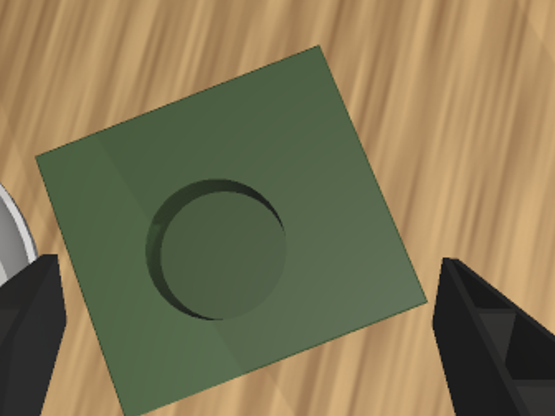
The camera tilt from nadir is 8°.
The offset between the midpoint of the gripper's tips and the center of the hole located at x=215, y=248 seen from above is 1.5 centimeters.
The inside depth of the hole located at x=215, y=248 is 2.0 centimeters.
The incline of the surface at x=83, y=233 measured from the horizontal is 0°.
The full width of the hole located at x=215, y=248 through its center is 3.5 centimeters.
